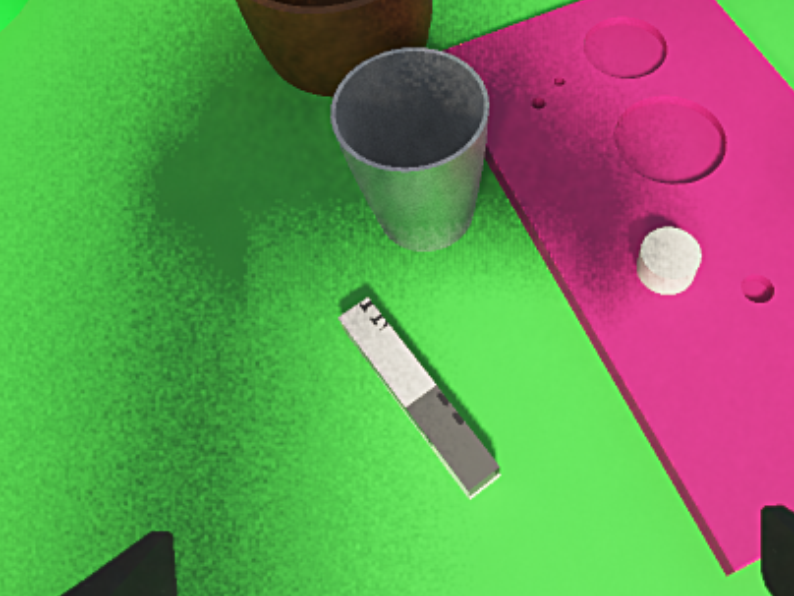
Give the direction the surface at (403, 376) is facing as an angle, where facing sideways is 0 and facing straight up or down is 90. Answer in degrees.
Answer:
90°.
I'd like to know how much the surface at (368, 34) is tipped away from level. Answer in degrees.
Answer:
88°.
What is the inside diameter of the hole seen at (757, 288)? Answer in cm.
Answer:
1 cm.
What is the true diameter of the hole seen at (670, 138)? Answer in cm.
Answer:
4 cm.
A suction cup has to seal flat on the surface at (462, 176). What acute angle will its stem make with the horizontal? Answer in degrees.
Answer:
6°.
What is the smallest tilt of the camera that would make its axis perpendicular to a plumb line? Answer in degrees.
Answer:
63°.
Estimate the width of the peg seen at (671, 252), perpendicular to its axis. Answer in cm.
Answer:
2 cm.
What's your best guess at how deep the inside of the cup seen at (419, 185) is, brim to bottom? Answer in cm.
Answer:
5 cm.
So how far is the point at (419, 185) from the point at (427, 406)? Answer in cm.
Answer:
7 cm.
